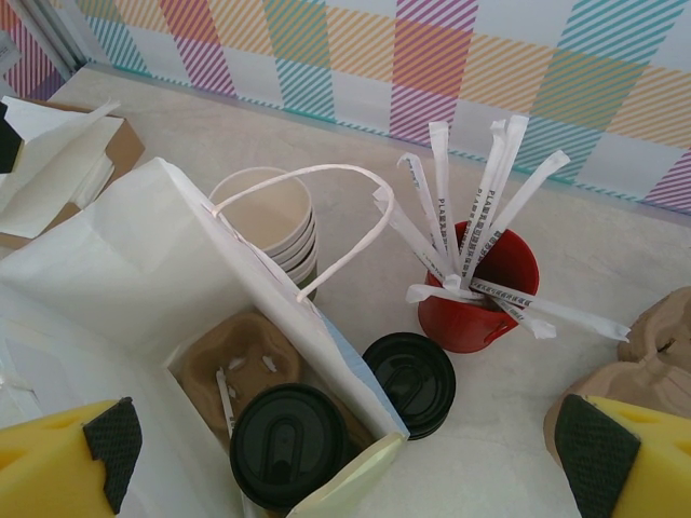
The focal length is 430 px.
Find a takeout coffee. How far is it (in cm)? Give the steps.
Pixel: (290, 442)
Endpoints: (237, 479), (335, 406)
Apparent size = sqrt((335 - 237)**2 + (479 - 406)**2) = 122 px
True size ~ 8.6 cm
Distance = focal length * true size / apparent size = 430 * 8.6 / 122 = 30.3 cm
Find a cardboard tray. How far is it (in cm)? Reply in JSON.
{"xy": [232, 372], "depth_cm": 45.6}
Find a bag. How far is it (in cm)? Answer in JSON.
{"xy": [129, 281], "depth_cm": 29.8}
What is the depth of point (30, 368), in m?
0.219
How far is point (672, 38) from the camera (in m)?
0.392
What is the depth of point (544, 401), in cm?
42.7
